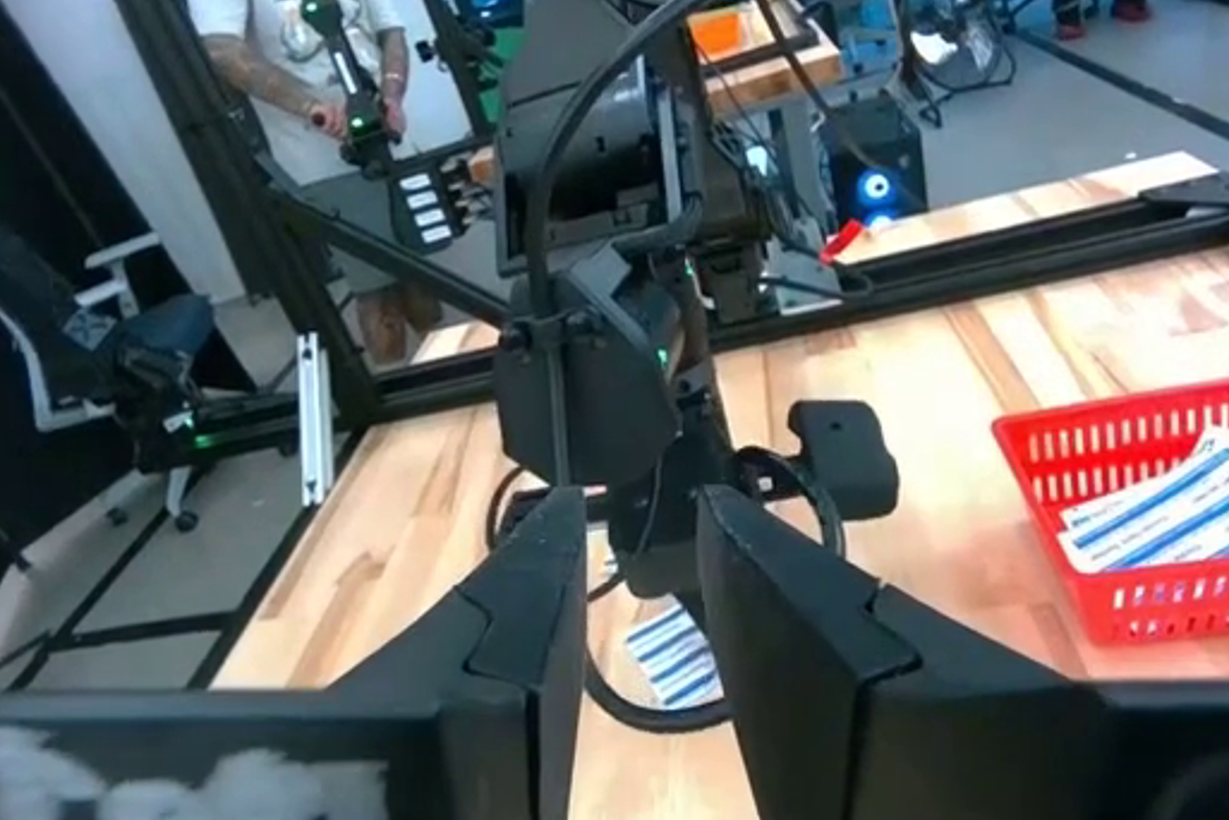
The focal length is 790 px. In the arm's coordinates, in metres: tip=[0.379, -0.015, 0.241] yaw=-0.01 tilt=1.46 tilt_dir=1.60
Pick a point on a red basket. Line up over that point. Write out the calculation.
Red basket: at (1081, 449)
Spot straight below the gripper: below the picture
Error right in the picture: about 0.182 m
Error up in the picture: about 0.247 m
Picture right, in the arm's axes = (cos(yaw), sin(yaw)) = (cos(-0.01), sin(-0.01)) = (1.000, -0.010)
Picture up, in the arm's axes = (-sin(yaw), cos(yaw)) = (0.010, 1.000)
Move = error right * picture right + error up * picture up = 0.182 * (1.000, -0.010) + 0.247 * (0.010, 1.000) = (0.184, 0.245) m
Target = tip + move = (0.379, -0.015) + (0.184, 0.245) = (0.563, 0.230) m
Distance to move = sqrt(0.184^2 + 0.245^2) = 0.306 m
Lined up to begin with (within 0.02 m)? 0.306 >= 0.02, so no
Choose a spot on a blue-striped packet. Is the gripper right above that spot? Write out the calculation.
Blue-striped packet: at (667, 641)
Spot straight below the gripper: below the picture
Error right in the picture: about -0.048 m
Error up in the picture: about 0.223 m
Picture right, in the arm's axes = (cos(yaw), sin(yaw)) = (cos(-0.01), sin(-0.01)) = (1.000, -0.010)
Picture up, in the arm's axes = (-sin(yaw), cos(yaw)) = (0.010, 1.000)
Move = error right * picture right + error up * picture up = -0.048 * (1.000, -0.010) + 0.223 * (0.010, 1.000) = (-0.046, 0.223) m
Target = tip + move = (0.379, -0.015) + (-0.046, 0.223) = (0.333, 0.208) m
Distance to move = sqrt((-0.046)^2 + 0.223^2) = 0.228 m
Lined up (within 0.02 m)? 0.228 >= 0.02, so no
